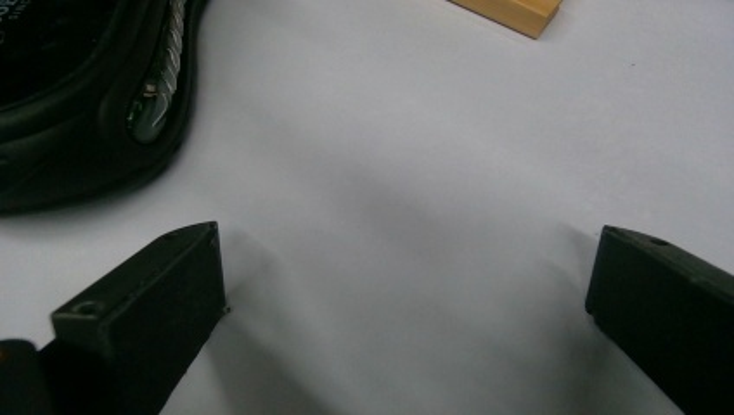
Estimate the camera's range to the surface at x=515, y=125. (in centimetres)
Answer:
approximately 14.8 cm
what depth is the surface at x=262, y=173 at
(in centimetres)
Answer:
approximately 13.9 cm
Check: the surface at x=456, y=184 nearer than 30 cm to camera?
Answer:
yes
